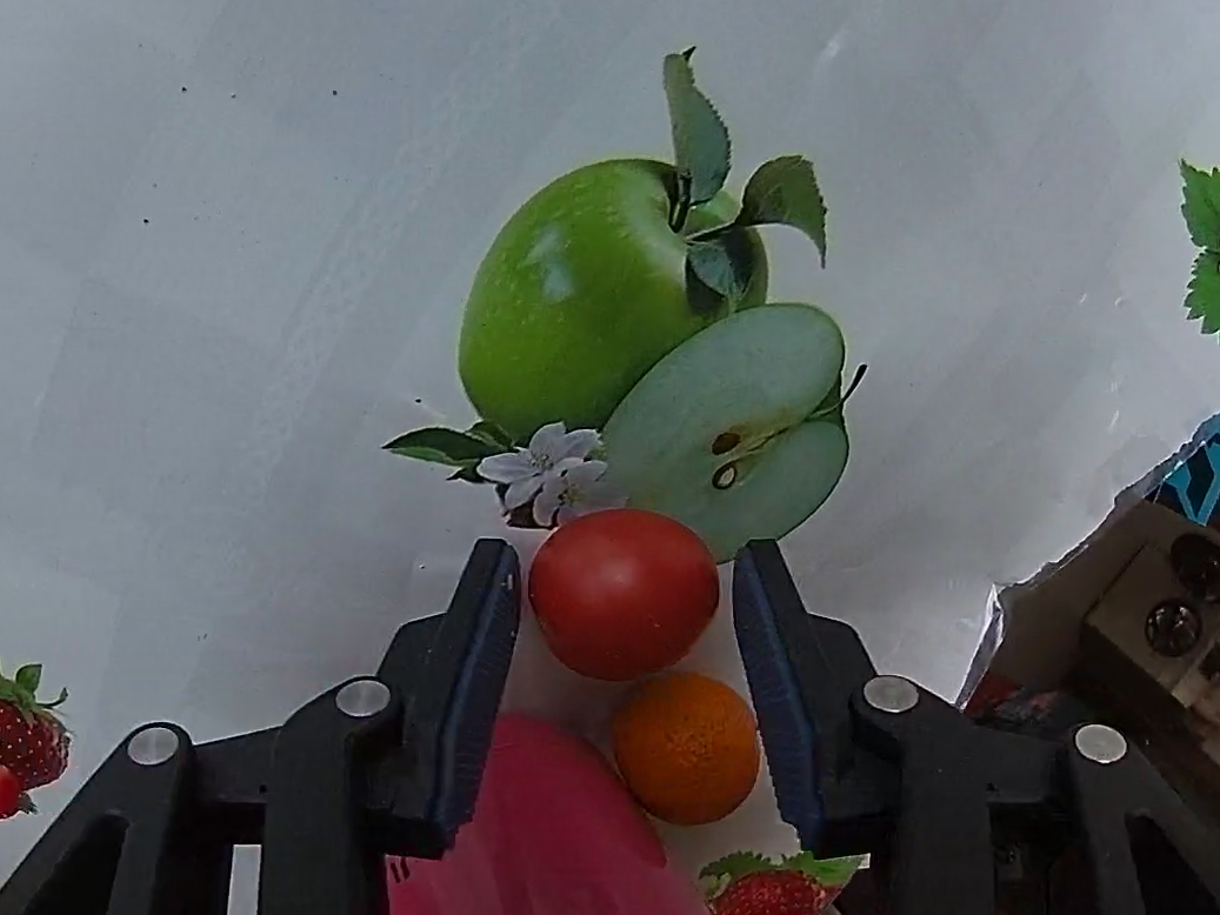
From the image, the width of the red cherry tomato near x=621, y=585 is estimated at 3 centimetres.
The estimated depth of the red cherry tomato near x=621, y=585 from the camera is 11 centimetres.
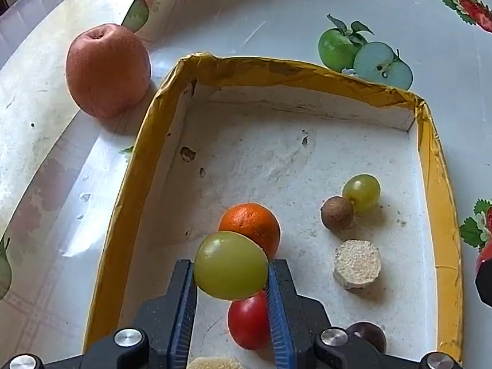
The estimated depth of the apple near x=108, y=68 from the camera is 23 centimetres.
